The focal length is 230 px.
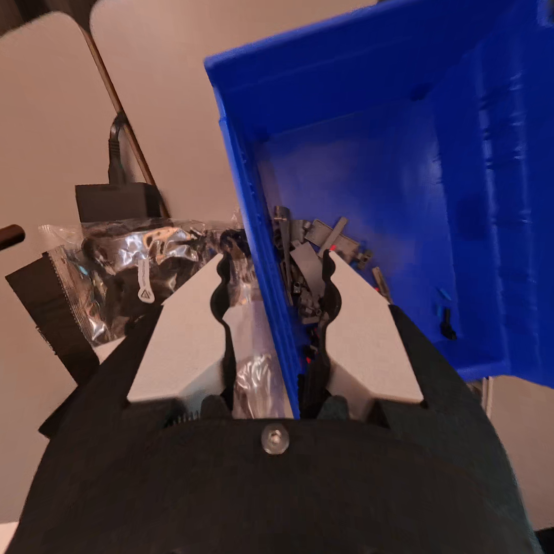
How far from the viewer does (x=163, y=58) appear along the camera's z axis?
23.1 cm

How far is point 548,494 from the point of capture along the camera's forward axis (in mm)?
306

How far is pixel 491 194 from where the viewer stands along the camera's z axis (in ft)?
0.644

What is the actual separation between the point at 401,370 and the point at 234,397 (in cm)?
14.9

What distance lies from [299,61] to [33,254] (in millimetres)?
332

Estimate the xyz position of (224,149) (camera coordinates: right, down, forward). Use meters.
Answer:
(-0.055, -0.134, 0.244)

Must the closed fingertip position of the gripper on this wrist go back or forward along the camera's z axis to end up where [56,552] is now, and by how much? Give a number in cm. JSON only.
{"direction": "back", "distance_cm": 11.6}

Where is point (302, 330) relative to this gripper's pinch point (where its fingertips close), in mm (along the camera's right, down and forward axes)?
(30, 78, 122)

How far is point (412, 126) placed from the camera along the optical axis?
0.770 feet

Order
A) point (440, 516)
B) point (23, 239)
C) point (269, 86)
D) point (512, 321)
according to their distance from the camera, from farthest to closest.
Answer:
point (23, 239)
point (512, 321)
point (269, 86)
point (440, 516)

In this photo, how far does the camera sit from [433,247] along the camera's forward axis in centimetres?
25.3

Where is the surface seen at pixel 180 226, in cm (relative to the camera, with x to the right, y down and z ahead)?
(-8.5, -4.5, 20.5)

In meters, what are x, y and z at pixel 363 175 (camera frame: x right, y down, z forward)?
(0.090, -0.107, 0.244)

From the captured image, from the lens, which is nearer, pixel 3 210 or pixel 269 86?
pixel 269 86

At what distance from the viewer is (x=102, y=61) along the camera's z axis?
0.237m

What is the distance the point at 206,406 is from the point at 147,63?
321 millimetres

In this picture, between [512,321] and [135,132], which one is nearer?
[512,321]

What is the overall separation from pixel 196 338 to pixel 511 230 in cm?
25.1

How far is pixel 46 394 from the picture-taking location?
11.63 inches

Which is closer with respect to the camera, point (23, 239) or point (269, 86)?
point (269, 86)

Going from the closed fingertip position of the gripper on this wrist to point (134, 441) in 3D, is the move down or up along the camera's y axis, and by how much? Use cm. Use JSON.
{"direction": "down", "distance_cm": 5.2}

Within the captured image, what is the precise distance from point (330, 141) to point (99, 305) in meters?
0.267

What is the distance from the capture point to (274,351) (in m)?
0.191

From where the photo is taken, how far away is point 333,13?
223mm

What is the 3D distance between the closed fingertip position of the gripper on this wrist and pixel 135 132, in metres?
0.220

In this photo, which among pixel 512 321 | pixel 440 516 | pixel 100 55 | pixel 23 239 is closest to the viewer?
pixel 440 516

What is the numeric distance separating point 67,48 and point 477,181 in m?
0.405
